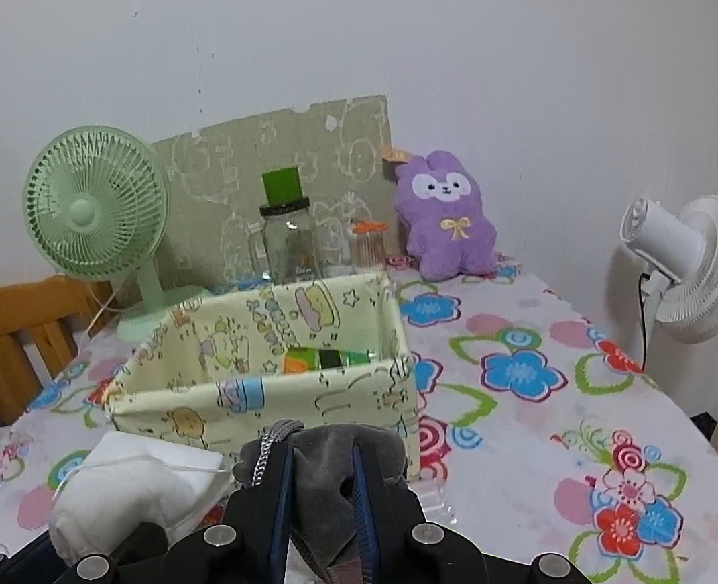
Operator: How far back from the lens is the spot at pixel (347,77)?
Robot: 24.3 inches
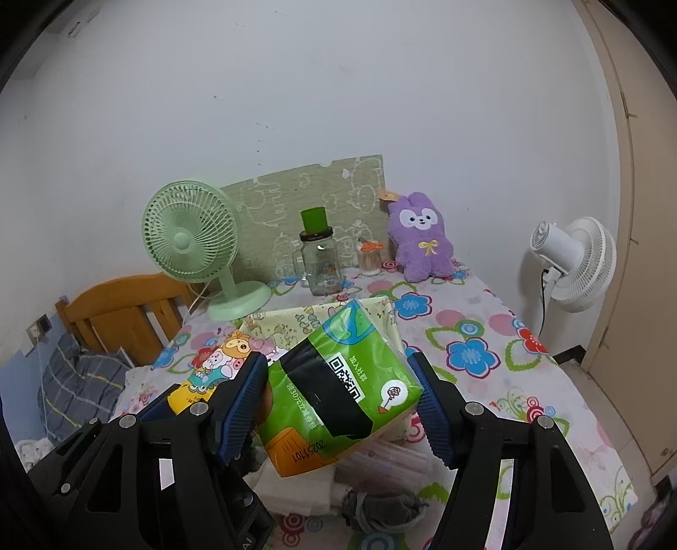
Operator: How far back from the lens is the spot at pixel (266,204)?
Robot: 24.5 inches
